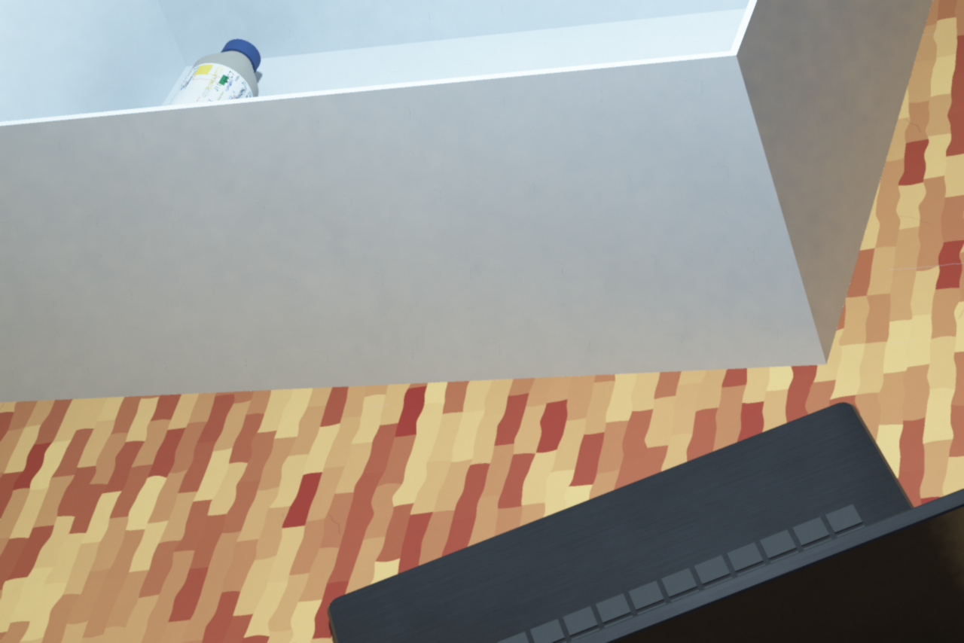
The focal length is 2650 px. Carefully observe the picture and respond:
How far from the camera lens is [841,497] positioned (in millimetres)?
1442

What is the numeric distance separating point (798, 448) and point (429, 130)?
27.8 cm

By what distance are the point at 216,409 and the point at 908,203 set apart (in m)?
0.46

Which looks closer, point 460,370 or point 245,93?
point 460,370

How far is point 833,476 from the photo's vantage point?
1458 mm

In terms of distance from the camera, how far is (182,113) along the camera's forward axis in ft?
5.16

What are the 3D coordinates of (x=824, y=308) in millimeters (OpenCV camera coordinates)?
(201, -8, 1556)

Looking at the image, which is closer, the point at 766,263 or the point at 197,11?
the point at 766,263

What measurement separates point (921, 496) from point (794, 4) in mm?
299

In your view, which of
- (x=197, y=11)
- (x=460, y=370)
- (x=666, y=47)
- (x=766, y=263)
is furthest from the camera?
(x=197, y=11)

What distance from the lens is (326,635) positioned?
1.50 m

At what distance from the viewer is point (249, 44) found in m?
2.00

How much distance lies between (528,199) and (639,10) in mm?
420

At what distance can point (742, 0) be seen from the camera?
1888mm

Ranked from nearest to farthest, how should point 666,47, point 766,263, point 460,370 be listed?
point 766,263 < point 460,370 < point 666,47

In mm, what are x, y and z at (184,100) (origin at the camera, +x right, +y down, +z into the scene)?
(-215, -160, 1922)

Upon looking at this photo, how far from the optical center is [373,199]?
157.2cm

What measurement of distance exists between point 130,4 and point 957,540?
100.5 centimetres

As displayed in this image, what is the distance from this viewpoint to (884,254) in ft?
5.32

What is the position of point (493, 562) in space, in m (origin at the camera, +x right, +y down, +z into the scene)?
(0.007, 0.135, 1.487)

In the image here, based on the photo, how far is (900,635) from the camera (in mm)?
1273

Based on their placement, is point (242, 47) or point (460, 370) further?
point (242, 47)

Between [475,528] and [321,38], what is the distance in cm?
60.2
